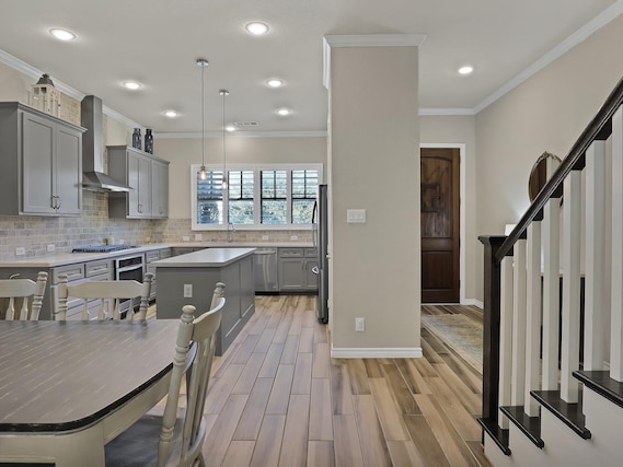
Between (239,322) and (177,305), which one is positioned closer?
(177,305)

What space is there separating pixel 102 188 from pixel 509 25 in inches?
186

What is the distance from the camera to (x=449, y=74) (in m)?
4.36

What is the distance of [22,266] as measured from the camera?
3.59 meters

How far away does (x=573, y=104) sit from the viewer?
3549mm

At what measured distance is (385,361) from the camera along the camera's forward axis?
3446 millimetres

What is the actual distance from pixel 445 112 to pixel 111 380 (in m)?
5.52

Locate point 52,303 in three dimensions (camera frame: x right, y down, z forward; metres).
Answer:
(-2.43, 0.66, 3.65)

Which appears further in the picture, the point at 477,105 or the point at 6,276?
the point at 477,105

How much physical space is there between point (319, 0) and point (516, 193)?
10.2 ft

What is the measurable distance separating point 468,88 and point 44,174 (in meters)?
4.82

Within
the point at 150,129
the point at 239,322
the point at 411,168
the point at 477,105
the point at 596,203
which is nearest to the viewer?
the point at 596,203

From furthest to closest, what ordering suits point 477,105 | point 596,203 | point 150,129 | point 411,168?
point 150,129
point 477,105
point 411,168
point 596,203

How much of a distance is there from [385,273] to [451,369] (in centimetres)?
94

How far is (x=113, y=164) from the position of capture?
5.61m

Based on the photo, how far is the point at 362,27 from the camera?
3.31m

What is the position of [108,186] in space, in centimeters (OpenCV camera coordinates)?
(-253, -59, 487)

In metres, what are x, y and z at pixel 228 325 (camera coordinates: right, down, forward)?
(-0.82, 0.90, 3.85)

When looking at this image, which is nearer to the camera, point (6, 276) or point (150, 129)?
point (6, 276)

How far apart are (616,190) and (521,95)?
3.75m

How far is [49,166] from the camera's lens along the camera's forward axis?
13.2 feet

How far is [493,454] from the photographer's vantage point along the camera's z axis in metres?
1.94

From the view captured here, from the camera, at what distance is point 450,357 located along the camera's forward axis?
11.6 ft
